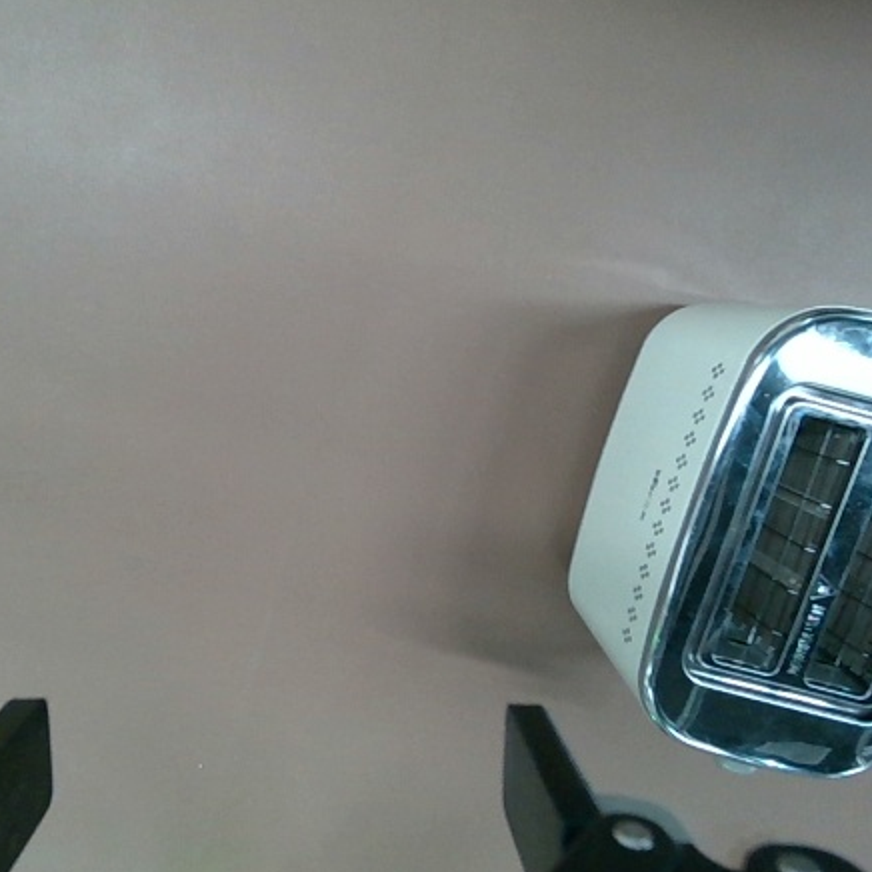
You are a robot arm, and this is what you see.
How far forward of the tool tip is the toaster @ (767, 571), along the tool axis, in centimeters? Write numbers in words.
Twenty-six centimetres
how far sideways is the toaster @ (767, 571) from the tool tip
Use centimeters. Write numbers in words.
Twenty-five centimetres to the right
